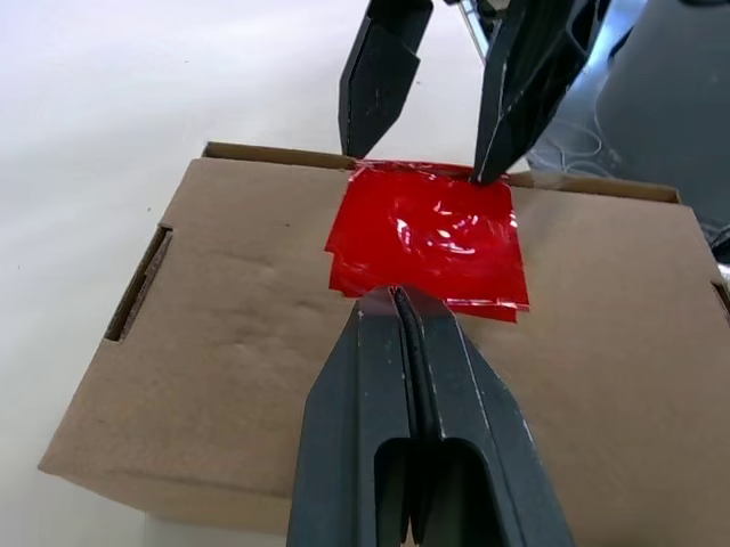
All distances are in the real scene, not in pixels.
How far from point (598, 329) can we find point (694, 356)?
0.077ft

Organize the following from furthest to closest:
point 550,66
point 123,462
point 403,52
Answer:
1. point 403,52
2. point 550,66
3. point 123,462

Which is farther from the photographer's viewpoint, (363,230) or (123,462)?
(363,230)

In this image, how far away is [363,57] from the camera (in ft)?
0.532

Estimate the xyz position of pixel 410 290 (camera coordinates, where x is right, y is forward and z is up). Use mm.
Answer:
(10, 97, -3)

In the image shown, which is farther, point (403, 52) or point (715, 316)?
point (403, 52)

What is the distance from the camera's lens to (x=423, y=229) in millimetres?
128

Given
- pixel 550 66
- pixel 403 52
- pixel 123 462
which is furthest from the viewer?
pixel 403 52

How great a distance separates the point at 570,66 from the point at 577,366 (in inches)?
3.35

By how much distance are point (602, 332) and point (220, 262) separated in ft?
0.326

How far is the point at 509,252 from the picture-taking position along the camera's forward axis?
0.409 ft

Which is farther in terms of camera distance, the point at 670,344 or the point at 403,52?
the point at 403,52

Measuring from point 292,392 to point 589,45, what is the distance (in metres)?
0.125

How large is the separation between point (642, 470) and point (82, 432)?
116 mm

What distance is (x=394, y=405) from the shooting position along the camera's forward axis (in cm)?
6.0

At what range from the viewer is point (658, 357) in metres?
0.107

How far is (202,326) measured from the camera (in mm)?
108

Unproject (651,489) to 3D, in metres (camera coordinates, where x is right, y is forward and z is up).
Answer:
(0.058, 0.089, -0.043)

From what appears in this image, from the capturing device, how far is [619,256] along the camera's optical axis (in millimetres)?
125

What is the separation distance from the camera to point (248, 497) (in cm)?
8.9

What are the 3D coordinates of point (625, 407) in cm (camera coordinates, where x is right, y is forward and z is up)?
(5.8, 9.9, -3.0)

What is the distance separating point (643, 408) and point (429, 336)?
6.3 centimetres

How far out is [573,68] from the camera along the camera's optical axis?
0.129 meters
